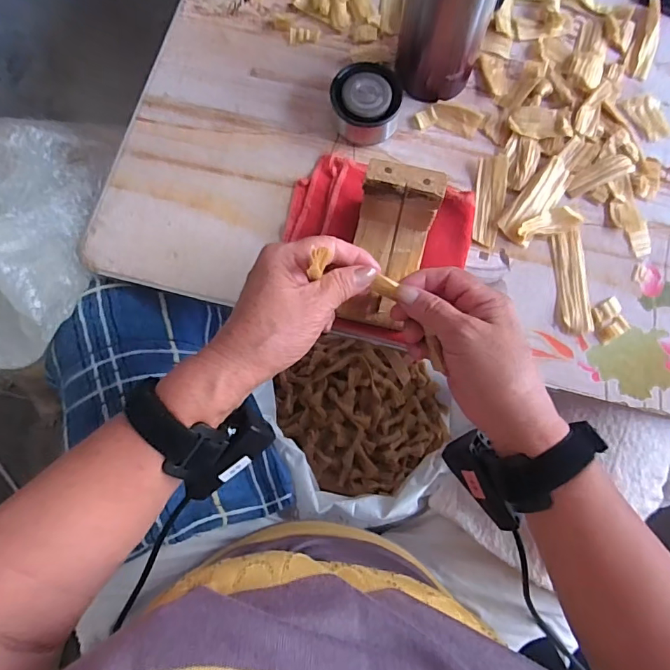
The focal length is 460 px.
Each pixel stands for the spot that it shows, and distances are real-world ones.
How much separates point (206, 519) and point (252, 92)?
40.4cm

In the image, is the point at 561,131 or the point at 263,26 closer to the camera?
the point at 561,131

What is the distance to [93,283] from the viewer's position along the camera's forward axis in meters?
0.424

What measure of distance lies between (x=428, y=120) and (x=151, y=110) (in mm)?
268

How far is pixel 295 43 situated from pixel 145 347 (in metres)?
0.336

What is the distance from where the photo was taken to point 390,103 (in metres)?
0.407

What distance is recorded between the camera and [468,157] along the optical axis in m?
0.430

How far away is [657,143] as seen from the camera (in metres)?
0.438

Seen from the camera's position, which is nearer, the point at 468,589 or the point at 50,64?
the point at 468,589

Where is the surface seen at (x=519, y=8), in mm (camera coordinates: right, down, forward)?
(193, -339, 467)

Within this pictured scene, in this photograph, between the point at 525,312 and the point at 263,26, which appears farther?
the point at 263,26

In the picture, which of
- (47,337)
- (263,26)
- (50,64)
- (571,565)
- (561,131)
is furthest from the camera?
(50,64)

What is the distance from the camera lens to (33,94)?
103.0 centimetres

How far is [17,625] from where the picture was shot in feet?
0.792

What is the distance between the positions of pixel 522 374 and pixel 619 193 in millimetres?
258

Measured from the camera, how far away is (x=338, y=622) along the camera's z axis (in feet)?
0.787

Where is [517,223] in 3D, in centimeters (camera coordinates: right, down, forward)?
(16.5, -10.1, 40.6)

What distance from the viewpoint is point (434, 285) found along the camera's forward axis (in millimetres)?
327

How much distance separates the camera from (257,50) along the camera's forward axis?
1.528ft

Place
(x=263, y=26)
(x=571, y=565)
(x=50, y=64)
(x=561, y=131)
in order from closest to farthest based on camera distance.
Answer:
(x=571, y=565) → (x=561, y=131) → (x=263, y=26) → (x=50, y=64)

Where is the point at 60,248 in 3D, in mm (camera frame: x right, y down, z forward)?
(-236, -76, 408)

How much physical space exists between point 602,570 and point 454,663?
10.6 centimetres

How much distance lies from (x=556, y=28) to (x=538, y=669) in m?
0.546
